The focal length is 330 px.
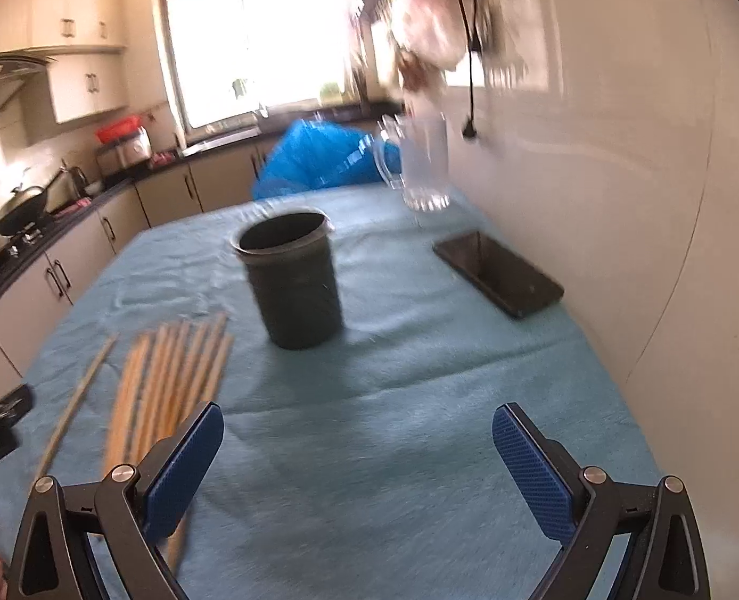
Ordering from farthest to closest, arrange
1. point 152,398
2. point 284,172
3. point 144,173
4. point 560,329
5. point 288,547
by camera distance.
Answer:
point 144,173 → point 284,172 → point 560,329 → point 152,398 → point 288,547

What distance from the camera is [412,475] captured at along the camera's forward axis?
181 mm

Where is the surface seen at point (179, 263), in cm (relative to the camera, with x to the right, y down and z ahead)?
(-30.3, -6.1, 45.8)

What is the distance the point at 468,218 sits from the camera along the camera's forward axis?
0.47m

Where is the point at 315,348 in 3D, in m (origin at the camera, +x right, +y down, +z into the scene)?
(-0.047, 0.042, 0.281)

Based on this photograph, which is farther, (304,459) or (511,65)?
(511,65)

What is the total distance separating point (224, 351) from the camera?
0.28 metres

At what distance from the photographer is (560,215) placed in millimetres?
431

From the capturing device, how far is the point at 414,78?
3.037 feet

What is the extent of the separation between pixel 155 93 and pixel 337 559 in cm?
242.8

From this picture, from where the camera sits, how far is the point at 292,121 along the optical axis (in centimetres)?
145.8

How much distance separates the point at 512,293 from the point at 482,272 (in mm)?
46

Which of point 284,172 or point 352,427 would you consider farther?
point 284,172

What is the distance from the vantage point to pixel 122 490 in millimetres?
50

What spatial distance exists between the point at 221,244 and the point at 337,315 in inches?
11.95

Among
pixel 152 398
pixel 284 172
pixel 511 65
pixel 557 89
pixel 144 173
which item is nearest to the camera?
pixel 152 398

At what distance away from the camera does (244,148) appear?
135.5cm

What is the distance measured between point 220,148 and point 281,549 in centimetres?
161.9

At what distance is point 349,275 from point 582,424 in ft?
0.93

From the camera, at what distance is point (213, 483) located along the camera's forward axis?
0.18 metres

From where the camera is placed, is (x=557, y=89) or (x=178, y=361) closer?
(x=178, y=361)

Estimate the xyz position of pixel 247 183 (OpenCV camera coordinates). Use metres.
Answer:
(-0.592, -0.578, 1.456)

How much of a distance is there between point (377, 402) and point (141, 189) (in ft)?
5.87
